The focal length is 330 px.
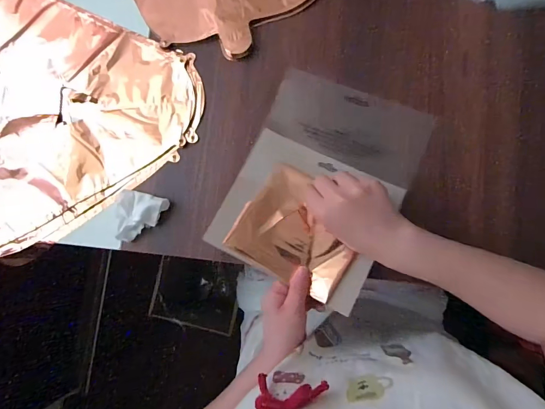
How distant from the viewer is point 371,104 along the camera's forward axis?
16.44 inches

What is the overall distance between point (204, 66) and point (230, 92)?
0.055 metres

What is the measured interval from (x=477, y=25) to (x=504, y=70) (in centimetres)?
6.6

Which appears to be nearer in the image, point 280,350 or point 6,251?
point 280,350

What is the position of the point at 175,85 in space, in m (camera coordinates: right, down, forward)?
(-0.133, -0.164, 0.456)

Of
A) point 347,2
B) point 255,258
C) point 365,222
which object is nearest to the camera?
point 365,222

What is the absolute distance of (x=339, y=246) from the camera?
15.36 inches

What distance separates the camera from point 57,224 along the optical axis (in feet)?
1.519

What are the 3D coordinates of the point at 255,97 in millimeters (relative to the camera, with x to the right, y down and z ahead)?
(-23, -142, 439)

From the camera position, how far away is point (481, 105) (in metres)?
0.411

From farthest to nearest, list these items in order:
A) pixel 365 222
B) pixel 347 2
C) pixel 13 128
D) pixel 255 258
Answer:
pixel 13 128 > pixel 347 2 > pixel 255 258 > pixel 365 222

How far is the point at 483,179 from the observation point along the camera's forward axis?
0.398m

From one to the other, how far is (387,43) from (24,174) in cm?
53.1

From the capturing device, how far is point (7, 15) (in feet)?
1.664

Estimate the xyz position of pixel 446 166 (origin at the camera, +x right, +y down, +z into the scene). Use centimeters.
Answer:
(21.3, -4.6, 40.3)

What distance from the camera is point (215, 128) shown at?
446mm

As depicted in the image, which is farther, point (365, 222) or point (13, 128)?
point (13, 128)

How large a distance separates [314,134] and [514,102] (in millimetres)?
246

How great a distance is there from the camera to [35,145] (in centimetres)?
47.5

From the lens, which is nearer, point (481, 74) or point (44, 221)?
point (481, 74)

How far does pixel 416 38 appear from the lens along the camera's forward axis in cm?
42.0

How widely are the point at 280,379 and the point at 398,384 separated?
104mm

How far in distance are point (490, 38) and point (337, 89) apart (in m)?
0.198
